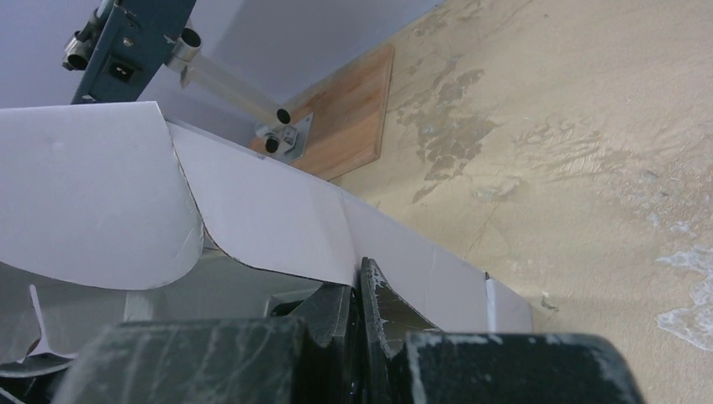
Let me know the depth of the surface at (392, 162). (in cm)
45.8
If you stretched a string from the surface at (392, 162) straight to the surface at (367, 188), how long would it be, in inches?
1.8
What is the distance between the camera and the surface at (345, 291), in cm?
10.3
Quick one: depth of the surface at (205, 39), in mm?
750
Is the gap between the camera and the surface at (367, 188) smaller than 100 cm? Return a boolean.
true
